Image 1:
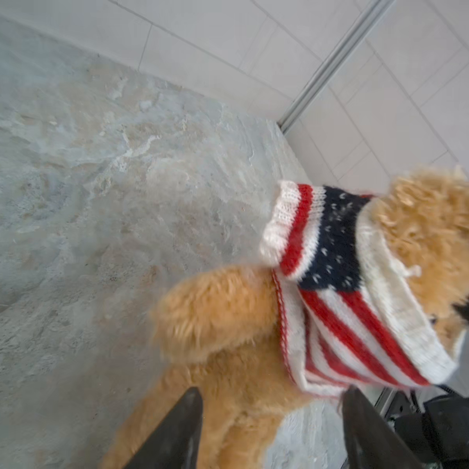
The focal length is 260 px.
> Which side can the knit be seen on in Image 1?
Right.
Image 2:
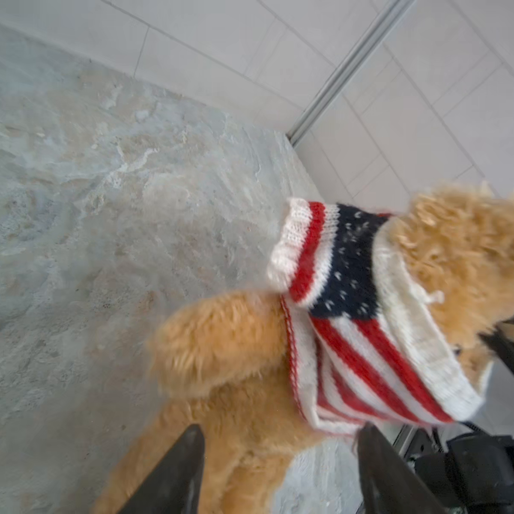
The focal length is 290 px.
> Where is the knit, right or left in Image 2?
Right.
